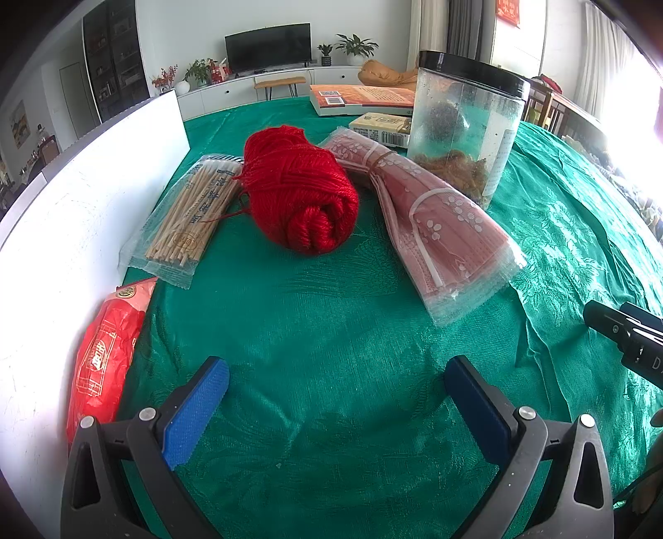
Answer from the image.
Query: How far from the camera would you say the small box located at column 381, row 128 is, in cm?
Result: 23cm
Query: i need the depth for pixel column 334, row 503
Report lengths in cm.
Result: 7cm
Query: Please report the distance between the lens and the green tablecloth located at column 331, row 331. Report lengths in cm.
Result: 12cm
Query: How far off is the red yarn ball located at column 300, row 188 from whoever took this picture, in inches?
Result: 5in
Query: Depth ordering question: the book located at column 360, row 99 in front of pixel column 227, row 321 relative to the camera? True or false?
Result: false
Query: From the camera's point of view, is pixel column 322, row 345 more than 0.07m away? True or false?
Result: true
